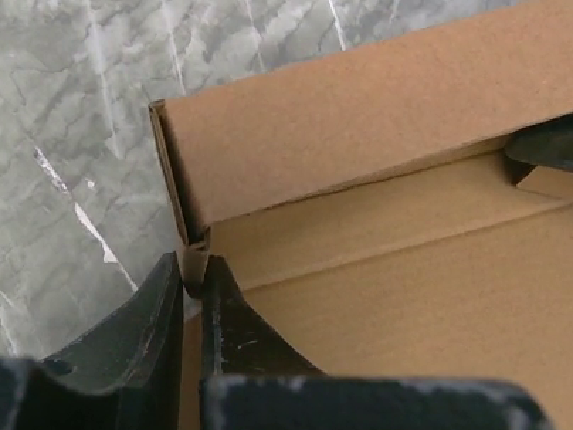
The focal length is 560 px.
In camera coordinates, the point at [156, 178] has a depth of 189 mm.
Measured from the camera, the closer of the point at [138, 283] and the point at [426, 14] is the point at [138, 283].
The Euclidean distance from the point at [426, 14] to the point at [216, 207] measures 211 mm.
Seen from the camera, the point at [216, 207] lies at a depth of 90 mm.
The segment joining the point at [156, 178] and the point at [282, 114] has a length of 101 mm.
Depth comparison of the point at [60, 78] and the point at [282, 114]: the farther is the point at [60, 78].
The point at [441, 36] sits 107 mm from the camera.
